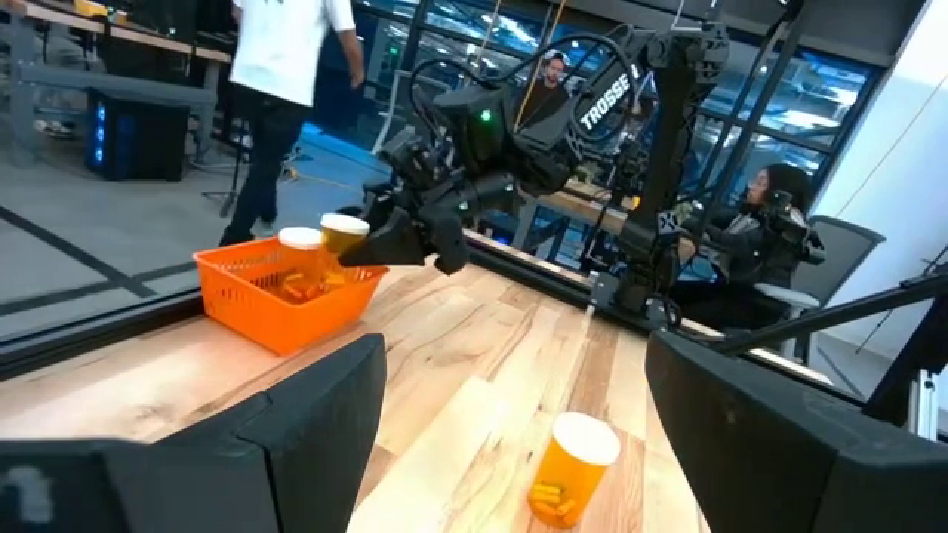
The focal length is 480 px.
[INFO] measured distance the basket at x=288, y=324 to the white cap at x=584, y=434: 9.4 inches.
[INFO] farther object (the white cap at x=584, y=434 | the basket): The basket.
[INFO] true width of the white cap at x=584, y=434: 1.8 inches.
